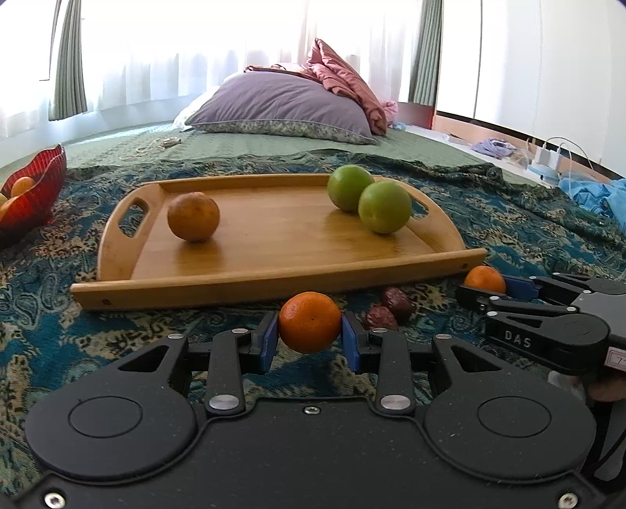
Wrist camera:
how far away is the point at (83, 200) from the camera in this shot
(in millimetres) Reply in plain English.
Close to 358 millimeters.
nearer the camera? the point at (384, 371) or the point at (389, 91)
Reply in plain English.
The point at (384, 371) is closer.
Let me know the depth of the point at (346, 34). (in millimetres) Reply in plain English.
Roughly 1388 millimeters from the viewpoint.
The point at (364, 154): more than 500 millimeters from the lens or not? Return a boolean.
true
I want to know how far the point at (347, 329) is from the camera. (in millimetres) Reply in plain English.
Estimated at 121 millimeters.
